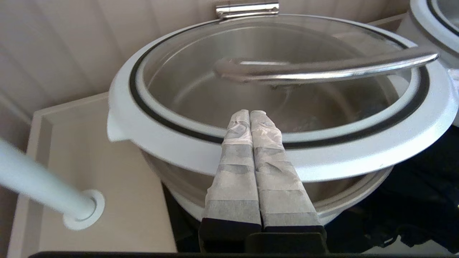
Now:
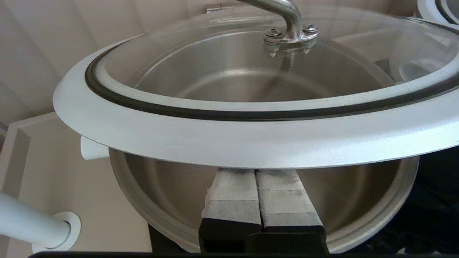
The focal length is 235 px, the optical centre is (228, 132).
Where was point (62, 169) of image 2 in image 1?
[84, 153]
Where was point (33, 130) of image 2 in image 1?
[55, 118]
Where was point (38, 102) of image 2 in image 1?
[59, 92]
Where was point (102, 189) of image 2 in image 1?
[121, 170]
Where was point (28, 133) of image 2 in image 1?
[51, 120]
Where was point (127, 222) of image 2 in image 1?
[145, 199]
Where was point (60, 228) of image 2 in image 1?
[87, 204]
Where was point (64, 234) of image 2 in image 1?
[91, 209]
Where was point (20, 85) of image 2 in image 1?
[45, 76]
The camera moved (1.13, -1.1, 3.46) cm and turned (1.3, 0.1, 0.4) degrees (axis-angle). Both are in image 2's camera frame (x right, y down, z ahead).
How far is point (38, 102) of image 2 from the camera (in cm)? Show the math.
Same point in image 1: (59, 92)
Lens distortion: small
With the camera's turn undone = (59, 92) rotated by (-1.3, -0.1, -0.4) degrees = (59, 99)
Shift in x = 59 − 38 = 21 px
Pixels from centre = 59 − 228 = -169 px
Depth = (focal length × move right − pixels from centre × move ahead) / shift = (235 × 1.13 − (-169) × 3.46) / 21 = (265.55 − (-584.74)) / 21 = 850.29 / 21 = 40.5 cm
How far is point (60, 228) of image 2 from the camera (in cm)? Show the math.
Same point in image 1: (87, 204)
Lens distortion: small
With the camera's turn undone = (87, 204) rotated by (-1.3, -0.1, -0.4) degrees = (86, 211)
Shift in x = 86 − 60 = 26 px
Pixels from centre = 86 − 228 = -142 px
Depth = (focal length × move right − pixels from centre × move ahead) / shift = (235 × 1.13 − (-142) × 3.46) / 26 = (265.55 − (-491.32)) / 26 = 756.87 / 26 = 29.1 cm
